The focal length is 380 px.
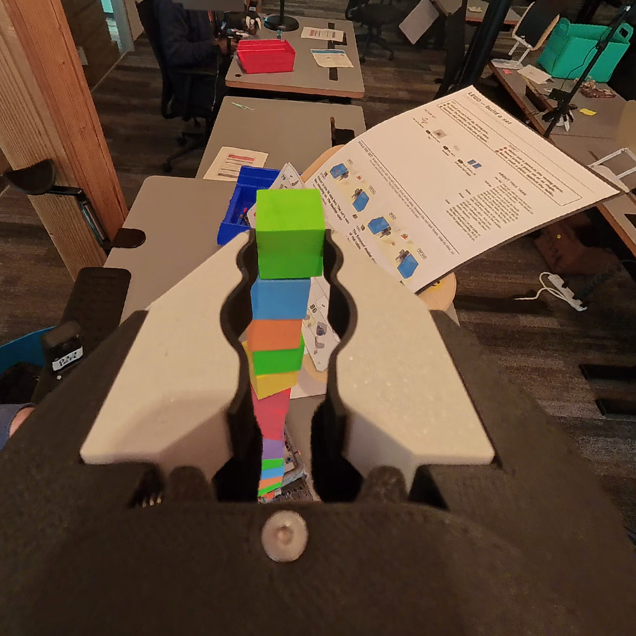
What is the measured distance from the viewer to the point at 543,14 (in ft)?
8.182

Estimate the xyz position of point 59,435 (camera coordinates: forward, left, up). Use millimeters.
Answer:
(65, 44, -19)

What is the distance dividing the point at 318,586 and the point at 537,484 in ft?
0.124

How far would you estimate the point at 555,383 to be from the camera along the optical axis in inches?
81.43

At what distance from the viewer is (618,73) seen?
2639mm

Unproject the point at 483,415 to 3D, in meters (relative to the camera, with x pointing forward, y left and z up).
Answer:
(0.075, -0.029, -0.016)

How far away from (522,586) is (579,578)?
0.034 ft

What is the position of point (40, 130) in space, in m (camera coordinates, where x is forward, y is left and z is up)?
(0.772, 0.627, 0.428)

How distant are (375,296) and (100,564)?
0.245ft

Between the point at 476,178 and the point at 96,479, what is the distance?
545 mm

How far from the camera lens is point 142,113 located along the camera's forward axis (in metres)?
3.083

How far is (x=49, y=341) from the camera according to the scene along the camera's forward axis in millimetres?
447

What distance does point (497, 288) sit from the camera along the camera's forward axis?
2.391 m

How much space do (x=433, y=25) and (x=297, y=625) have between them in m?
6.109

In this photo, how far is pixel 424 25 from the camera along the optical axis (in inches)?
171.32

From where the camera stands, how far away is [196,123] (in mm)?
2718

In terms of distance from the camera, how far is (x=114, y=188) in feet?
3.469

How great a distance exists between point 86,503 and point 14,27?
94.8cm
